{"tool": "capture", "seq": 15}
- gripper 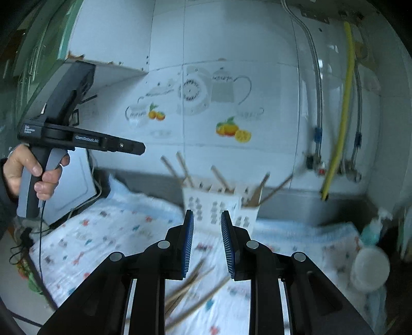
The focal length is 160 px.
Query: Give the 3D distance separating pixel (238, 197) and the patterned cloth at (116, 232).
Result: Roughly 14.6 in.
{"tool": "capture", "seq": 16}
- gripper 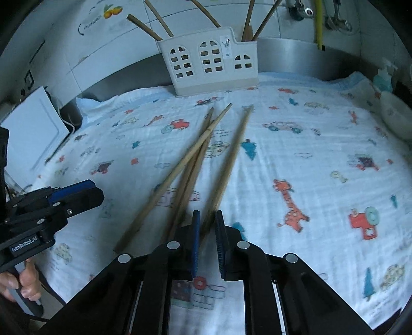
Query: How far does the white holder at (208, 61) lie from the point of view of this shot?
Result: Roughly 10.0 in.
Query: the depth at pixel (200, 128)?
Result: Roughly 8.7 in.
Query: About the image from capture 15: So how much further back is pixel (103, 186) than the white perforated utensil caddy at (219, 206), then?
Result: Roughly 11.1 in.
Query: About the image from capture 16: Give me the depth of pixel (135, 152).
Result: Roughly 8.7 in.
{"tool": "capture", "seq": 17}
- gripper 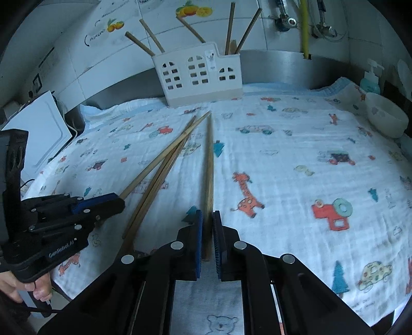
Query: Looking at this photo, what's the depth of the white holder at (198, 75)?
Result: Roughly 11.8 in.
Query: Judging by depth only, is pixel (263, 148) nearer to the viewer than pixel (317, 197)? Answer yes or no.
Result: No.
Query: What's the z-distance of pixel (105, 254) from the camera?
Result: Roughly 4.7 in.
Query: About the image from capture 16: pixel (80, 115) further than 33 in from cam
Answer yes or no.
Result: No.
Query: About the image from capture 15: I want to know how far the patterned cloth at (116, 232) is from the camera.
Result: Roughly 16.0 in.
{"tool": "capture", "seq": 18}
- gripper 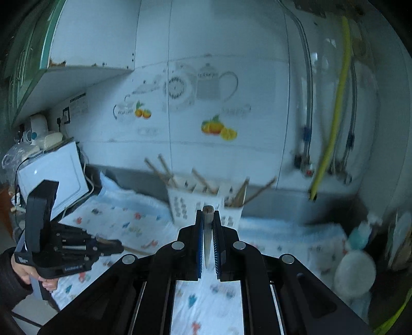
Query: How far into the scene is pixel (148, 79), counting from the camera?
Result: Roughly 15.5 in.
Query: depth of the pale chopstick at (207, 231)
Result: Roughly 4.6 in.
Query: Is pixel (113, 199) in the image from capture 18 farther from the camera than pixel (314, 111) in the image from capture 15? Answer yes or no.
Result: Yes.
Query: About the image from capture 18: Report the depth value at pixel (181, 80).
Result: Roughly 14.9 in.
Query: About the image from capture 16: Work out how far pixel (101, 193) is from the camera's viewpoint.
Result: Roughly 5.1 in.
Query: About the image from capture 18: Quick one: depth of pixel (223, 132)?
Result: Roughly 16.4 in.
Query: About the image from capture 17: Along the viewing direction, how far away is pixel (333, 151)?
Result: Roughly 6.2 in.
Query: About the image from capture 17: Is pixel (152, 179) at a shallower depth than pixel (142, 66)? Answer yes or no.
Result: Yes.
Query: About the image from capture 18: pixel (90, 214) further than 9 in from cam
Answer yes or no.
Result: Yes.
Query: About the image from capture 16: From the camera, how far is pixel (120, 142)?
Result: Roughly 10.0 in.
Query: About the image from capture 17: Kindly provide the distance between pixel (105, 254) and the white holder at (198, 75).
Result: Roughly 14.1 in.
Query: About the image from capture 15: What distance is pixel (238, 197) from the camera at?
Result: Roughly 13.6 in.
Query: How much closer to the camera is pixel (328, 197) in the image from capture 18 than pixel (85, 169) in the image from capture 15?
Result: 6.0 in.
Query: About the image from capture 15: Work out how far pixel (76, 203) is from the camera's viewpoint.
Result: Roughly 19.2 in.
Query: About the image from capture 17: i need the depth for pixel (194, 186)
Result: Roughly 6.4 in.
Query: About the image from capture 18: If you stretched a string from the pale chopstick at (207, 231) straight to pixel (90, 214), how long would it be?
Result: Roughly 22.2 in.
